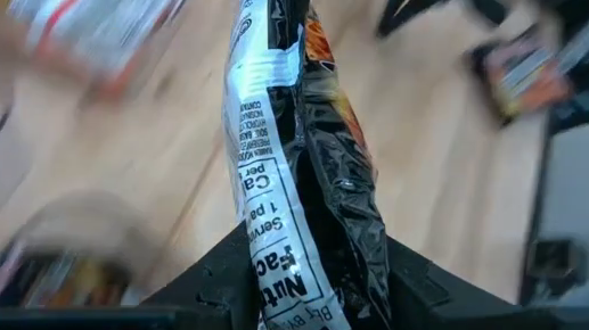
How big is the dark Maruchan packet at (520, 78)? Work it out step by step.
Physical span ≈ 9.7 cm
Opposite edges: (505, 41), (534, 109)
Apparent span = √((534 - 505)² + (109 - 41)²) = 74 px
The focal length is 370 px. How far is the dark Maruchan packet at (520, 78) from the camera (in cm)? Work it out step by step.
Depth = focal length × physical span / apparent span = 370 × 9.7 / 74 = 48.5 cm
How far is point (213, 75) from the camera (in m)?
0.348
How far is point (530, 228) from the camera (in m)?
0.450
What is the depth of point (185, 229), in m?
0.304
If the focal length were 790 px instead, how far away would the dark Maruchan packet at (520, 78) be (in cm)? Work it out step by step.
Depth = focal length × physical span / apparent span = 790 × 9.7 / 74 = 103.6 cm
